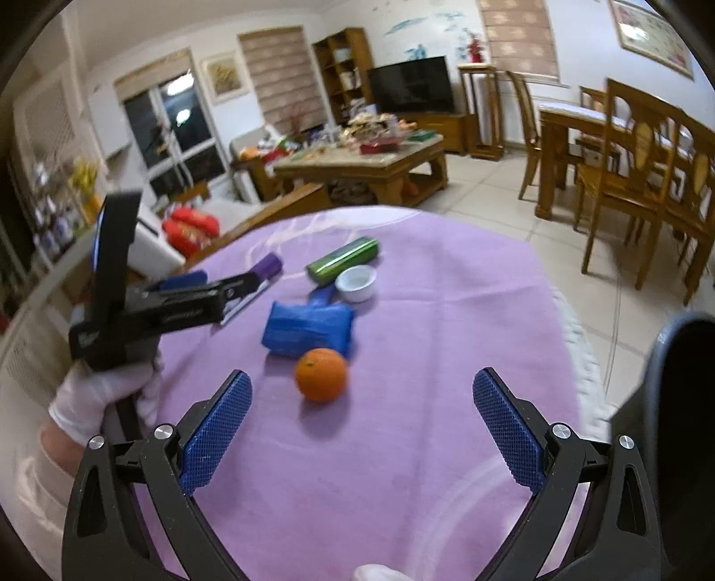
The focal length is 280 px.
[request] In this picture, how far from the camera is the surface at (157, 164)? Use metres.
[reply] The surface at (157, 164) has a depth from the camera of 2.346 metres.
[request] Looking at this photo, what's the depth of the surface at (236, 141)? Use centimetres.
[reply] The surface at (236, 141) has a depth from the camera of 285.5 centimetres.
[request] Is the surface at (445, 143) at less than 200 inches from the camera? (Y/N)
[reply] Y
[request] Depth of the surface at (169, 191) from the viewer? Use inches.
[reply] The depth of the surface at (169, 191) is 101.7 inches.
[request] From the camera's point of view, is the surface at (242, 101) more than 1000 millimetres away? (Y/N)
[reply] Y
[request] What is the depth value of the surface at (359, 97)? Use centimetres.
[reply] In this image, the depth of the surface at (359, 97) is roughly 326.0 centimetres.
